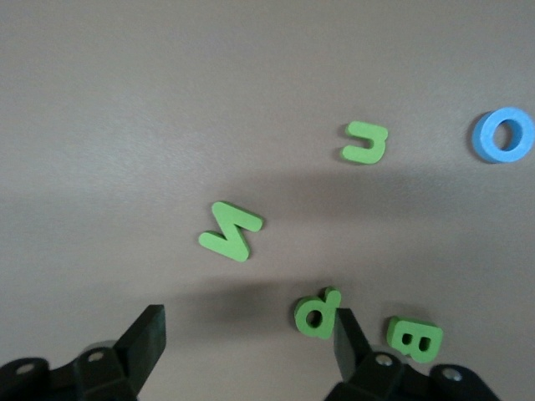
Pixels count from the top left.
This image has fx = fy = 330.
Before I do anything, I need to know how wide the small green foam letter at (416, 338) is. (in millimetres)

34 millimetres

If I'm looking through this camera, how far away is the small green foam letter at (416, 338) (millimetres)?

201 millimetres

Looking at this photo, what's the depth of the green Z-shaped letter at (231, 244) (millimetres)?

195 millimetres

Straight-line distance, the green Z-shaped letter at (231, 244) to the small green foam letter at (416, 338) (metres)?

0.130 metres

